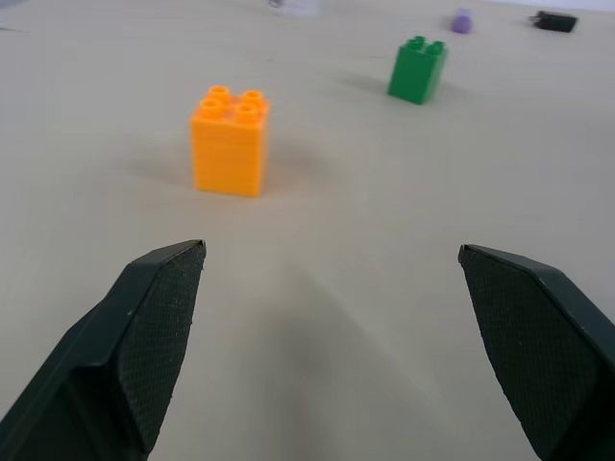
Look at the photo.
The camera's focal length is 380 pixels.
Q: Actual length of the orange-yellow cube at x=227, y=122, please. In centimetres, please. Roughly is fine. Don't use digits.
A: Five centimetres
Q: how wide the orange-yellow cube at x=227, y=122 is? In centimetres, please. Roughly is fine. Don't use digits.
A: Four centimetres
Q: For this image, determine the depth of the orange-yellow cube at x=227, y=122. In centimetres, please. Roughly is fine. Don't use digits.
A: Seventeen centimetres
